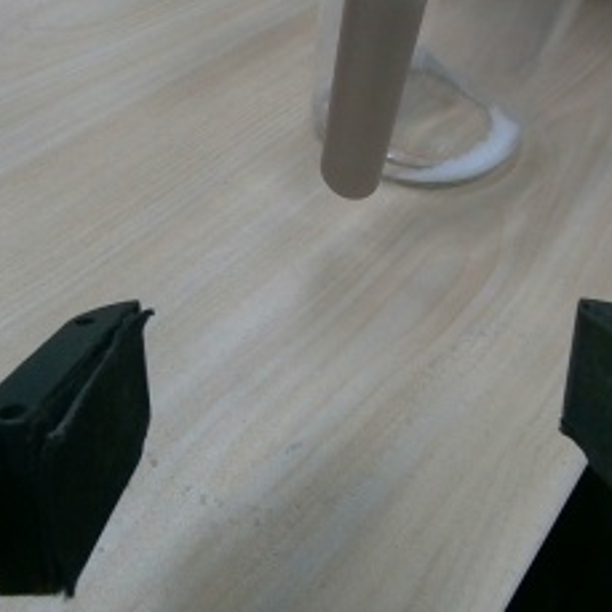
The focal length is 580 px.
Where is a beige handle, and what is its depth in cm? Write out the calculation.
Pixel: (348, 145)
Endpoints: (336, 70), (403, 88)
Size in the image = sqrt((403 - 336)^2 + (88 - 70)^2) = 69 px
Real size ≈ 1.7 cm
Distance = focal length * real size / size in the image = 580 * 1.7 / 69 = 14.3 cm
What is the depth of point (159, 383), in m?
0.15
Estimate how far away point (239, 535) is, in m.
0.13
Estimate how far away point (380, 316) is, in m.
0.17
